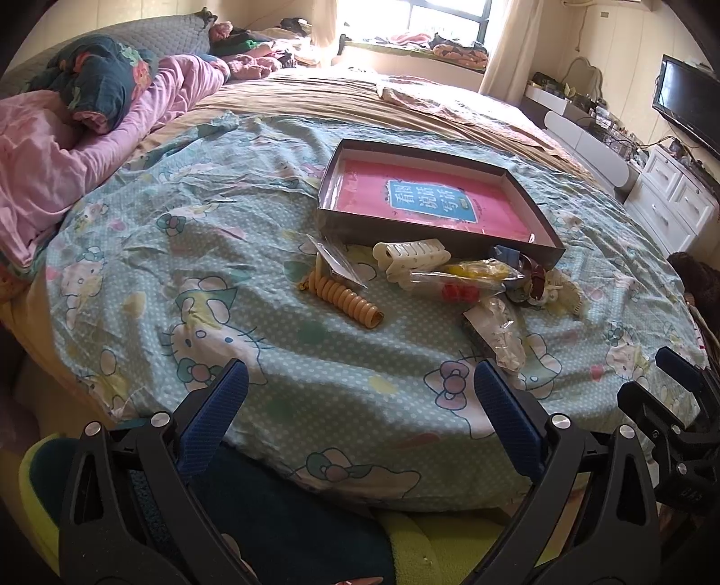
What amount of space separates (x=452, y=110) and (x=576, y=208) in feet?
2.110

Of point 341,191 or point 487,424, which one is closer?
point 487,424

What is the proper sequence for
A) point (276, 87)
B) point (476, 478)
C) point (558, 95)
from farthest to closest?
1. point (558, 95)
2. point (276, 87)
3. point (476, 478)

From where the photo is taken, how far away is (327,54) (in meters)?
1.801

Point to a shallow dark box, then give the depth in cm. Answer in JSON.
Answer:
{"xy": [438, 233], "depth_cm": 26.8}

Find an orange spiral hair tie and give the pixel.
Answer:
(344, 299)

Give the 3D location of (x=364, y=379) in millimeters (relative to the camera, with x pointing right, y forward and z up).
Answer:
(3, 183, -63)

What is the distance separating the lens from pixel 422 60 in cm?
202.1

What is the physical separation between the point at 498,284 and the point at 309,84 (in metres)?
1.190

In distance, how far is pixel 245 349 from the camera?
18.8 cm

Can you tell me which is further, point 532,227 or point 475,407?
point 532,227

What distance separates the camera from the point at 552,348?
0.723 feet

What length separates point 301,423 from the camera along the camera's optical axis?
6.87 inches

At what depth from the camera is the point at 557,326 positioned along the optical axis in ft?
0.800

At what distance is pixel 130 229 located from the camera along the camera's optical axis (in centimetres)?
27.2

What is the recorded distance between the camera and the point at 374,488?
0.546ft

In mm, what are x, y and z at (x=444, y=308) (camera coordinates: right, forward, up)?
(78, 245, -19)

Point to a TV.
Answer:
(688, 104)

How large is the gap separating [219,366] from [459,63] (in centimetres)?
309.3

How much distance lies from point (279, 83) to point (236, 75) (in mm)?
394
